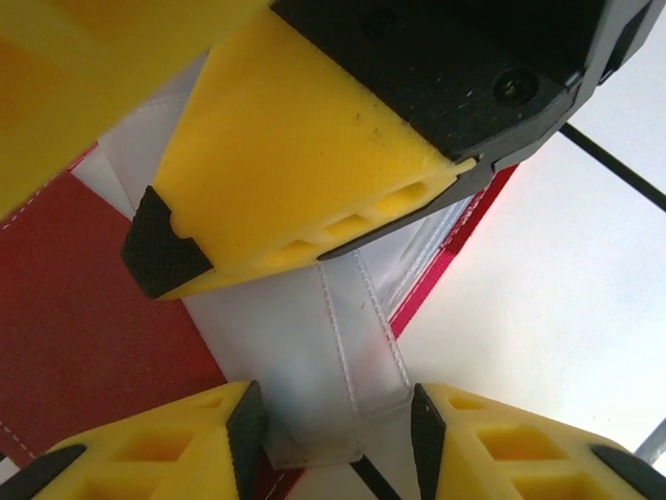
To be level with the red card holder @ (73, 314), the gripper must still advance 2 centimeters.
In this image, the red card holder @ (73, 314) sits on the gripper's left.
